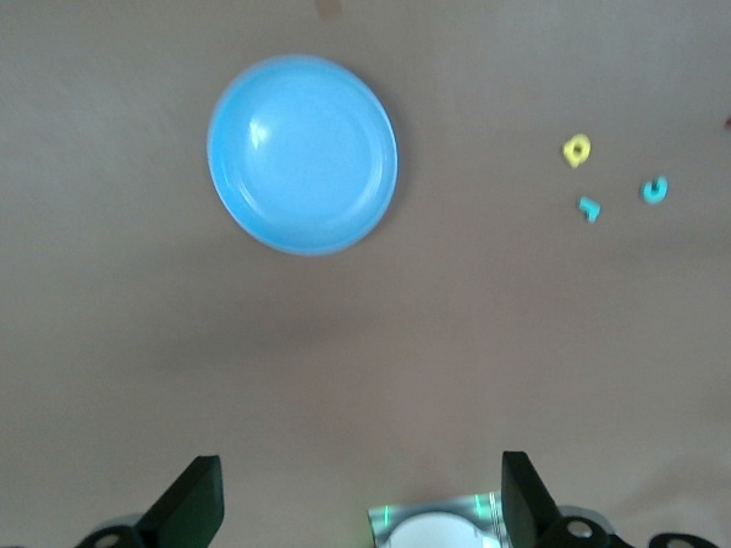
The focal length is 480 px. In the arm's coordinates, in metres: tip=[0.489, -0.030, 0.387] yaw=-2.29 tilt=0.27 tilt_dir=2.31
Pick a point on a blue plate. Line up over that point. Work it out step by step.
Blue plate: pixel (302, 146)
Spot straight below the gripper: (394, 217)
Offset right in the picture ≈ -0.097 m
Offset up in the picture ≈ 0.080 m
Picture right, in the arm's axes = (cos(yaw), sin(yaw)) = (cos(-2.29), sin(-2.29)) = (-0.659, -0.752)
Picture up, in the arm's axes = (-sin(yaw), cos(yaw)) = (0.752, -0.659)
Move = offset right · picture right + offset up · picture up = -0.097 · (-0.659, -0.752) + 0.080 · (0.752, -0.659) = (0.124, 0.020) m
Goal = tip + move = (0.489, -0.030) + (0.124, 0.020) = (0.613, -0.010) m
Distance to move = √(0.124² + 0.020²) = 0.126 m
Lined up before moving (within 0.02 m)? 0.126 ≥ 0.02, so no
